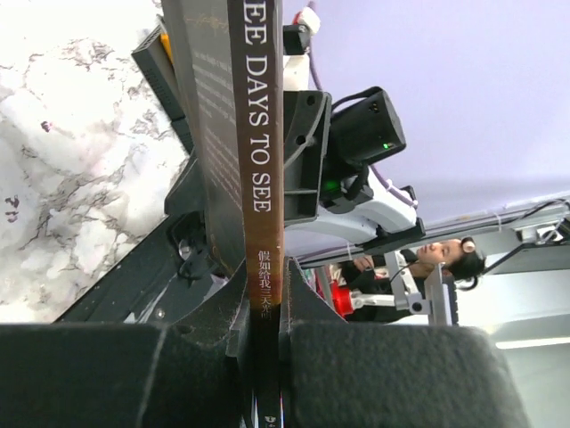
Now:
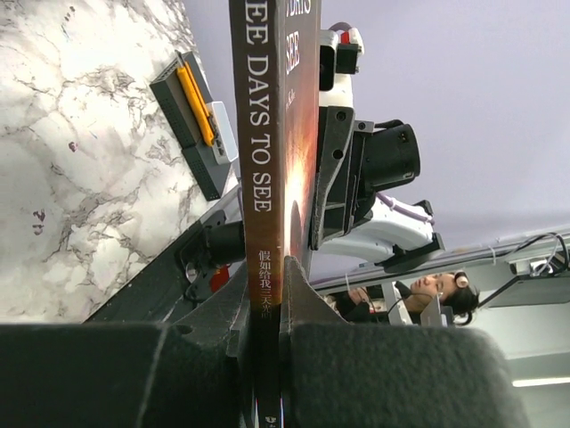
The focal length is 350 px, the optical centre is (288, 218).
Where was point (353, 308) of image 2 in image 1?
[358, 275]
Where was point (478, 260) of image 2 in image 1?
[483, 228]
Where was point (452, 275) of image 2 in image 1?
[459, 240]
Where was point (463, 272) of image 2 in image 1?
[470, 237]
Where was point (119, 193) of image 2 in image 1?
[102, 172]
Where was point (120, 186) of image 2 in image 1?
[103, 165]
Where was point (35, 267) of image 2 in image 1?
[11, 255]
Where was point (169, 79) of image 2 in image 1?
[152, 47]
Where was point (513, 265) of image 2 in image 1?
[519, 232]
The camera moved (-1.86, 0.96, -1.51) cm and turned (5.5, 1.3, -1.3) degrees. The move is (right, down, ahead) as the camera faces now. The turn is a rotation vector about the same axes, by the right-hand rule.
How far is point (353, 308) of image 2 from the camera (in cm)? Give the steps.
In image 1: (358, 275)
Lens distortion: small
Corrected for the turn = (358, 275) rotated by (-5.5, -1.3, 1.3) degrees = (349, 311)
Disparity in x = 349 - 353 = -4 px, too small to triangulate
Estimated depth ~ 154.0 cm
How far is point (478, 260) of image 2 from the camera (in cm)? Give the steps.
In image 1: (483, 228)
Lens distortion: small
Corrected for the turn = (483, 228) rotated by (-5.5, -1.3, 1.3) degrees = (474, 266)
Disparity in y = 266 - 260 = 6 px, too small to triangulate
Estimated depth ~ 78.9 cm
